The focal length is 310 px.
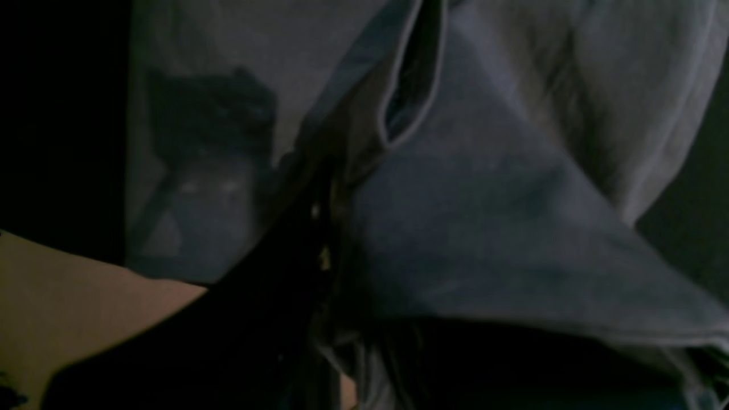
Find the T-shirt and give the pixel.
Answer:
(484, 200)

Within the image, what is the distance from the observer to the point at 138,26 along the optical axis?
0.116 m

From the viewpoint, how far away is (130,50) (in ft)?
0.390

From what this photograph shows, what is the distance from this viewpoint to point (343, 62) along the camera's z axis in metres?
0.123

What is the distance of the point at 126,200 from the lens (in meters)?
0.141
